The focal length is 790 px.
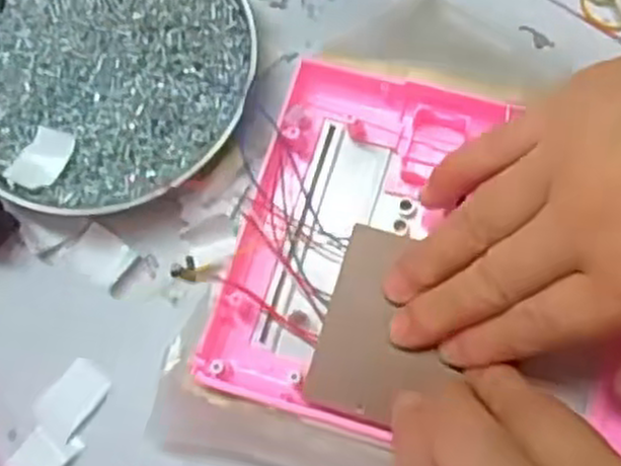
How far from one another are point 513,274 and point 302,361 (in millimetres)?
91

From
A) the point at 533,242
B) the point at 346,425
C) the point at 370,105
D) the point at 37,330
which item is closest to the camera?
the point at 533,242

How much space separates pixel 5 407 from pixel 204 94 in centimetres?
15.4

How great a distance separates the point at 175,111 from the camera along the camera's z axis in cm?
35.6

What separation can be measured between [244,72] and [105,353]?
0.440ft

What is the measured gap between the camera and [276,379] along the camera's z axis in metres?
0.30

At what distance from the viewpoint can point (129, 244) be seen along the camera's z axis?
34.9 cm

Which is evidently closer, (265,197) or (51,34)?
(265,197)

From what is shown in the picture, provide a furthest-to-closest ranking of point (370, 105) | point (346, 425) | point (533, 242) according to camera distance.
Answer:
point (370, 105) > point (346, 425) > point (533, 242)

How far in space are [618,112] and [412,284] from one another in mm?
97

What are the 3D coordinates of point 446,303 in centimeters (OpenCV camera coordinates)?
(4.6, 2.4, 26.8)

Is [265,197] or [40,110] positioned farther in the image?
[40,110]

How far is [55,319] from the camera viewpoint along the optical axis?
349 millimetres

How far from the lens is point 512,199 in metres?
0.25

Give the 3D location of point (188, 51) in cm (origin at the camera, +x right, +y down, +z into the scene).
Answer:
(-5.5, -8.2, 35.8)

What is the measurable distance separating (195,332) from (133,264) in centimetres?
5.8

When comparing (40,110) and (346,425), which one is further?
(40,110)

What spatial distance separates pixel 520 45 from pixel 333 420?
0.19 meters

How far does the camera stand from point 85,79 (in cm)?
36.3

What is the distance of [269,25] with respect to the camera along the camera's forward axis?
0.37 metres

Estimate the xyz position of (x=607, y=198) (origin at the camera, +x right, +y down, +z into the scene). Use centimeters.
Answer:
(8.2, -1.0, 21.2)

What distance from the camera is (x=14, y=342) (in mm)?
349

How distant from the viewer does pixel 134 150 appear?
35.3cm
